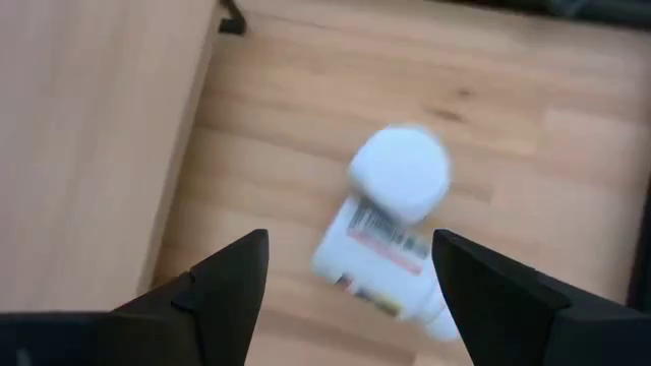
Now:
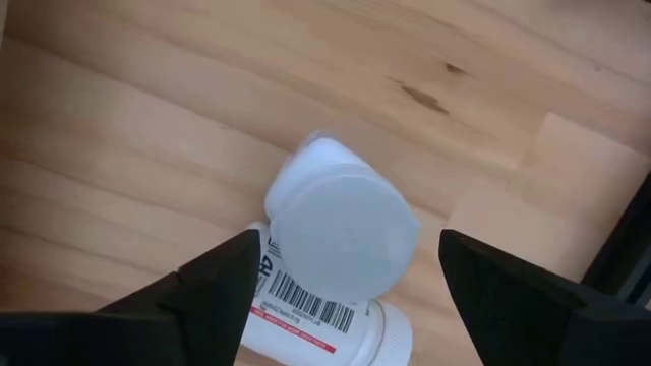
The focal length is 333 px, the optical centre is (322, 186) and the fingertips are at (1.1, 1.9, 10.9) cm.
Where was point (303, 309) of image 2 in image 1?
[391, 238]
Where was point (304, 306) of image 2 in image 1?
[390, 236]
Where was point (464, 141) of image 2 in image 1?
[485, 139]
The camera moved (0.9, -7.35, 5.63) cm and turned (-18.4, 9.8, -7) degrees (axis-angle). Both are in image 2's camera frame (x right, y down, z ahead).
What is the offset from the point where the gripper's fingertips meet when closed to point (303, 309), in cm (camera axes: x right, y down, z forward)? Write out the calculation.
In image 1: (391, 238)
Lens distortion: small
Without the rotation = (391, 238) rotated by (18.4, -9.8, 7) degrees = (333, 135)
Shift in y = 135 - 309 = -174 px
Pixels from centre = 135 - 186 = -51 px
Depth = (focal length · move down - pixels from centre · move ahead) / shift = (333 · (-7.35) - (-51) · 5.63) / (-174) = (-2447.55 - (-287.13)) / (-174) = -2160.42 / (-174) = 12.4 cm
Right of the camera = (x - centre x) · depth / focal length = (303 - 322) · 12.4 / 333 = -0.7 cm
Down from the camera = (y - centre y) · depth / focal length = (309 - 186) · 12.4 / 333 = 4.6 cm
From the fingertips = (right, down, depth) - fingertips = (-0.7, 4.6, 12.4) - (1.1, 1.9, 10.9) = (-1.8, 2.7, 1.5) cm
Between the fingers? no
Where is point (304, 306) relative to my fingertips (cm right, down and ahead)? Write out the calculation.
In image 1: (390, 236)
Lens distortion: small
Without the rotation = (390, 236) rotated by (18.4, -9.8, 7) degrees = (332, 133)
Shift in y = 133 - 306 = -173 px
Pixels from centre = 133 - 186 = -53 px
Depth = (focal length · move down - pixels from centre · move ahead) / shift = (333 · (-7.35) - (-53) · 5.63) / (-173) = (-2447.55 - (-298.39)) / (-173) = -2149.16 / (-173) = 12.4 cm
Right of the camera = (x - centre x) · depth / focal length = (304 - 322) · 12.4 / 333 = -0.7 cm
Down from the camera = (y - centre y) · depth / focal length = (306 - 186) · 12.4 / 333 = 4.5 cm
From the fingertips = (right, down, depth) - fingertips = (-0.7, 4.5, 12.4) - (1.1, 1.9, 10.9) = (-1.8, 2.6, 1.5) cm
Between the fingers? no
